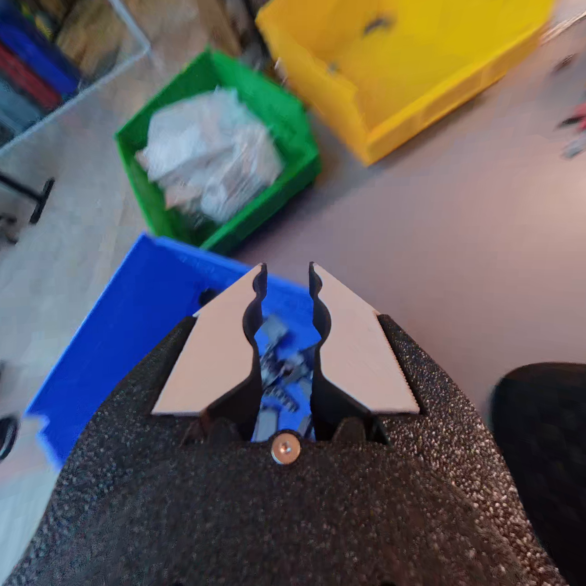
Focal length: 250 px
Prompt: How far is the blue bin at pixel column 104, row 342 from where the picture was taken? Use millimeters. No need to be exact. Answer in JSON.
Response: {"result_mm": 278}

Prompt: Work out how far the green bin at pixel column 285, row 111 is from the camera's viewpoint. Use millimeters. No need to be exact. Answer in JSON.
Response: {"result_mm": 298}

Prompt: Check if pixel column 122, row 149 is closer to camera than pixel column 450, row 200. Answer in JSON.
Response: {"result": false}

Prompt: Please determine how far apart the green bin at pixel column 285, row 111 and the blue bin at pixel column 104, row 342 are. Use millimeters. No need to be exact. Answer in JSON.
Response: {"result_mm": 344}

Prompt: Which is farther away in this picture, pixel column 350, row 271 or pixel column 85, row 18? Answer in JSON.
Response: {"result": "pixel column 85, row 18"}

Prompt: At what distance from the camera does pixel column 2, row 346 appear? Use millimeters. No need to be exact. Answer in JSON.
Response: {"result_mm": 1765}

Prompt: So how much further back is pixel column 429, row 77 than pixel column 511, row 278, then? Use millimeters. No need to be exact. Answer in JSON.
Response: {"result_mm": 111}

